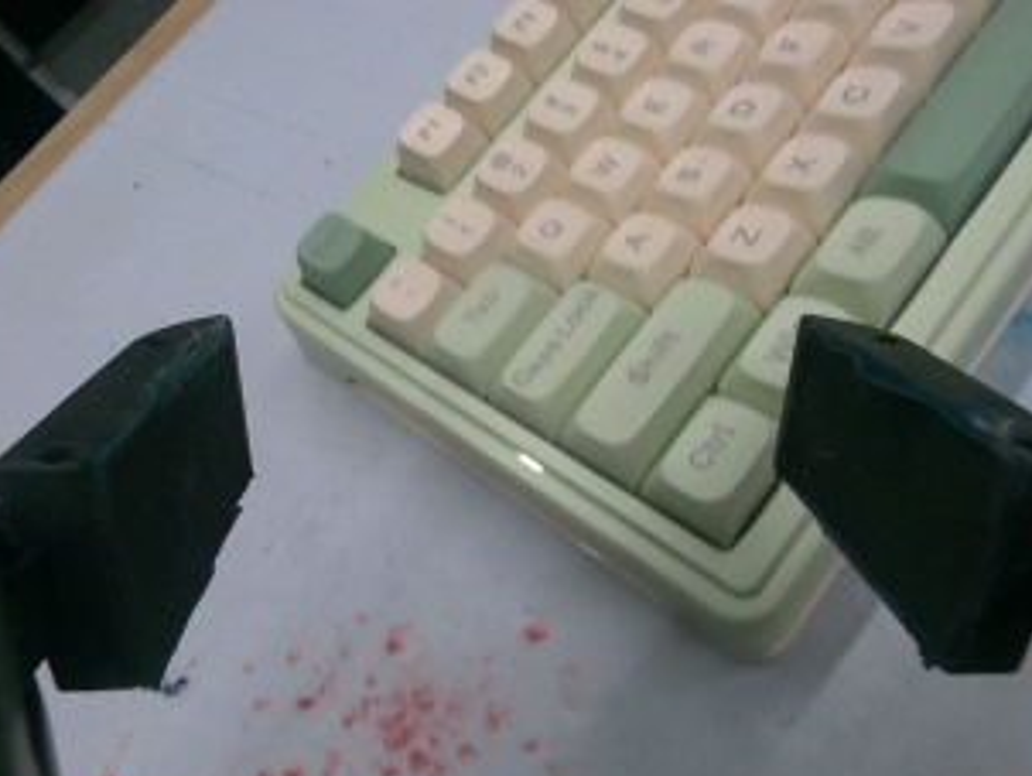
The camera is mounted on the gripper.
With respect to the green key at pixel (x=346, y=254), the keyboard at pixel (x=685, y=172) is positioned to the right in the frame.
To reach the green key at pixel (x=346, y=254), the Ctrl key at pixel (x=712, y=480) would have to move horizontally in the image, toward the left.
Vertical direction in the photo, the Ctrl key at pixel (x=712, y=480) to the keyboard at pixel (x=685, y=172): up.
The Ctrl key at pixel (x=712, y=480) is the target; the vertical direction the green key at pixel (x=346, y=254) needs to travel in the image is down.
